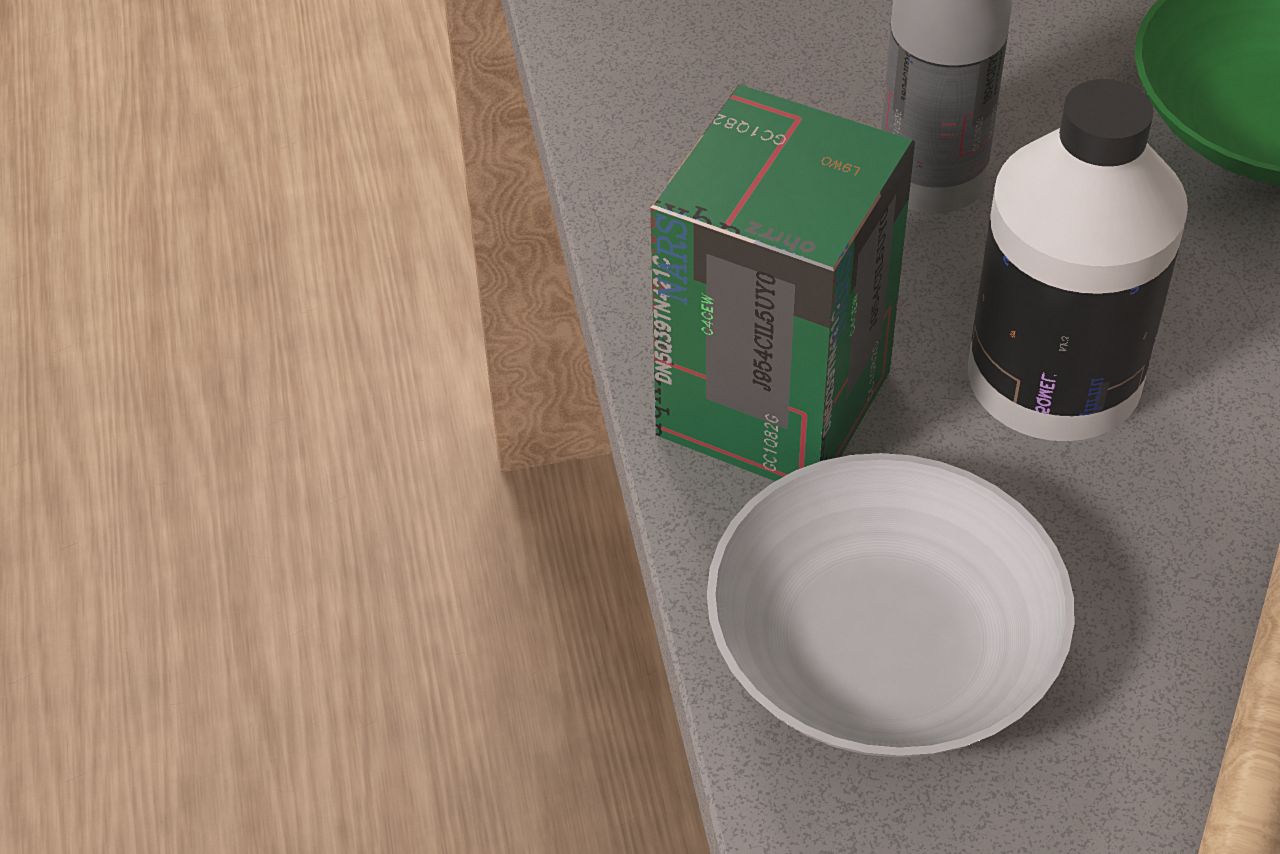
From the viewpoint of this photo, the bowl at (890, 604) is 75 centimetres away.
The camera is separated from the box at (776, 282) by 70 centimetres.
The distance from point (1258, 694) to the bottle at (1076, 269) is 16 centimetres.
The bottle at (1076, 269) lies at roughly 73 centimetres from the camera.
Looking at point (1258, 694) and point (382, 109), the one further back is point (382, 109).
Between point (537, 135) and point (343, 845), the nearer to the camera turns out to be point (537, 135).
